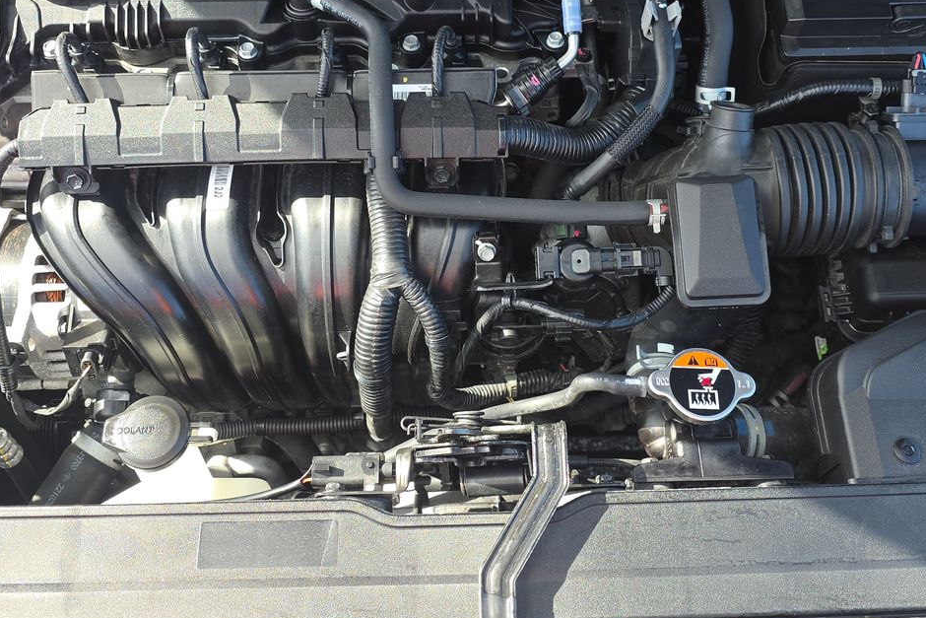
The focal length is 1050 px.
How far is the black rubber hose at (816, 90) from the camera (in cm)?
76.4
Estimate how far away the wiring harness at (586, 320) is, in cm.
77.4
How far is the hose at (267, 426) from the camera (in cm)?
77.3
